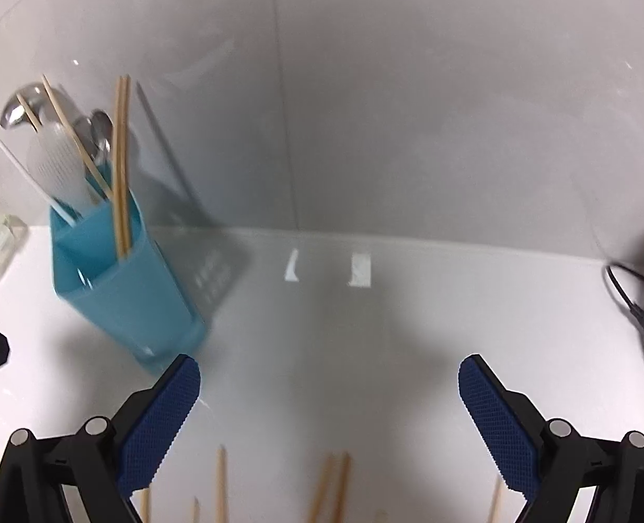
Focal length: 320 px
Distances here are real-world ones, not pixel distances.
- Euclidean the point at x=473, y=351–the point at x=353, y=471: 151 millimetres
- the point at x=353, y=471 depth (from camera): 208 millimetres
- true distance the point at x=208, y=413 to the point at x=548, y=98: 384 millimetres
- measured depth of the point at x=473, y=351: 264 millimetres
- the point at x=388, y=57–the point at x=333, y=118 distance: 68 millimetres
